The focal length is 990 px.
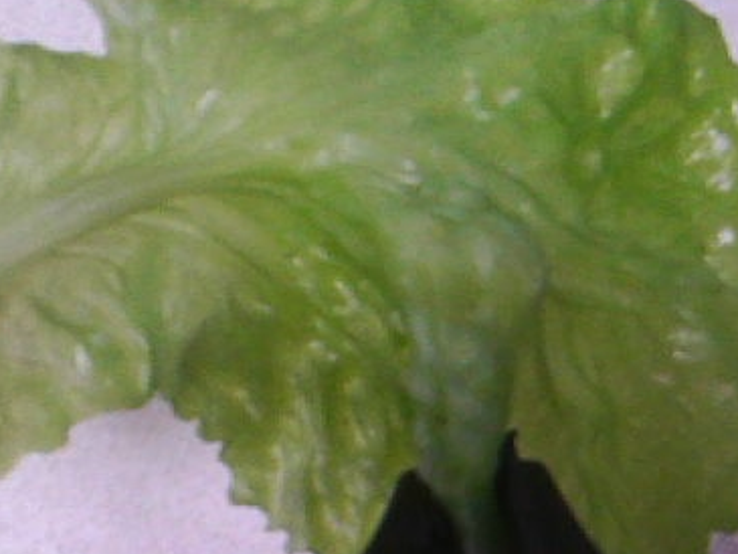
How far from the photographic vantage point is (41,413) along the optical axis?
133 mm

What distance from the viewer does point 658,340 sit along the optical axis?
4.99 inches

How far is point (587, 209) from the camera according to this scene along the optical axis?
0.442ft

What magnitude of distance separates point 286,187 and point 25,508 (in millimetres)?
90

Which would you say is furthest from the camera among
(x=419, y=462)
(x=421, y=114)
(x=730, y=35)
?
(x=730, y=35)

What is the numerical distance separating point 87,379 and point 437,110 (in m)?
0.06

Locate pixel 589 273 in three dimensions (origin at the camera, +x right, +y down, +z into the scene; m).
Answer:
(0.029, 0.000, 0.128)

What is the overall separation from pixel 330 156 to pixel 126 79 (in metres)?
0.03

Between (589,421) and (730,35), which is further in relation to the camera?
(730,35)

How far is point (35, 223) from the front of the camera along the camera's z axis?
0.13 meters

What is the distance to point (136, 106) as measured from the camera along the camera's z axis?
5.27 inches

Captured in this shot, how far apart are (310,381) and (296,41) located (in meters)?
0.05

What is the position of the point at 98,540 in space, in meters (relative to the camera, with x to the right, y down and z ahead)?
(-0.048, 0.047, 0.183)

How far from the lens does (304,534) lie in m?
0.13

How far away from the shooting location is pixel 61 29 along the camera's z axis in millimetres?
204

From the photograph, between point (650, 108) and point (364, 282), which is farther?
point (650, 108)

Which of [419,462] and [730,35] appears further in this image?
[730,35]

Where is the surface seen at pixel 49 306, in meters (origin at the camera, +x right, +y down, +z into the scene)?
(-0.040, 0.004, 0.130)

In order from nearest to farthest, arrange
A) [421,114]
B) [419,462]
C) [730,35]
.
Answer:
1. [419,462]
2. [421,114]
3. [730,35]

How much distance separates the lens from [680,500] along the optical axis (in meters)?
0.12

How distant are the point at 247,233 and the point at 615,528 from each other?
0.195ft

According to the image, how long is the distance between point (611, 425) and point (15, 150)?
0.08 m

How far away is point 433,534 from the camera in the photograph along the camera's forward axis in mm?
95
